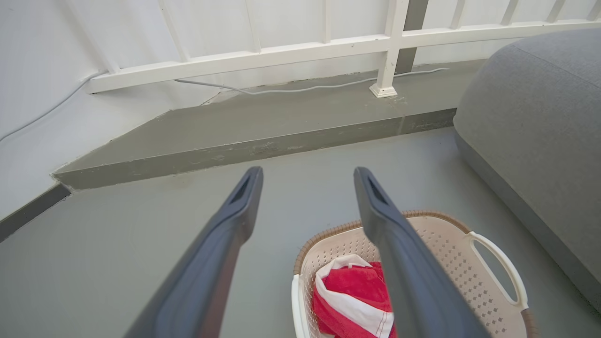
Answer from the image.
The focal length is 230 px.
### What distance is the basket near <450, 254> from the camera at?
381 millimeters

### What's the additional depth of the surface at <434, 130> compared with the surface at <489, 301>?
418 millimeters

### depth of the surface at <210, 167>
680 millimeters

